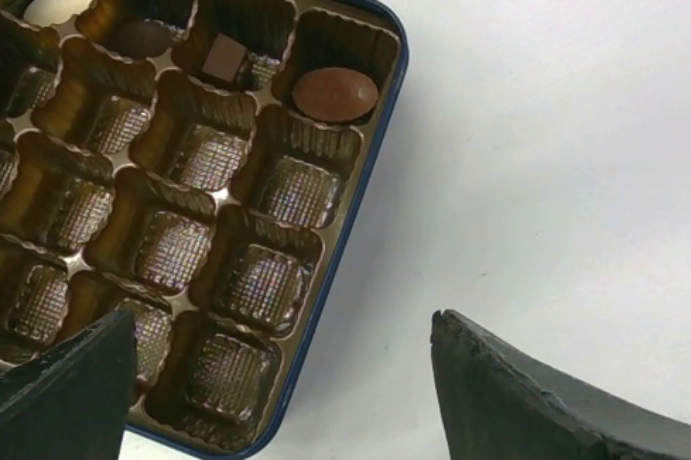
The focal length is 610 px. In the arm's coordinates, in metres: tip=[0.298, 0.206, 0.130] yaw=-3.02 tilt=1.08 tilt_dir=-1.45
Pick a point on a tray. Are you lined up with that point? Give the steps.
Tray: at (93, 179)
Going straight down, the gripper lands at: (285, 337)
Error right in the picture ≈ -0.087 m
Error up in the picture ≈ 0.073 m
Picture right, in the arm's axes = (cos(yaw), sin(yaw)) = (cos(-3.02), sin(-3.02)) = (-0.993, -0.121)
Picture up, in the arm's axes = (-sin(yaw), cos(yaw)) = (0.121, -0.993)
Move = error right · picture right + error up · picture up = -0.087 · (-0.993, -0.121) + 0.073 · (0.121, -0.993) = (0.095, -0.062) m
Goal = tip + move = (0.298, 0.206) + (0.095, -0.062) = (0.393, 0.144) m
Distance to move = √(0.095² + (-0.062)²) = 0.113 m
Lined up (within 0.02 m)? 0.113 ≥ 0.02, so no
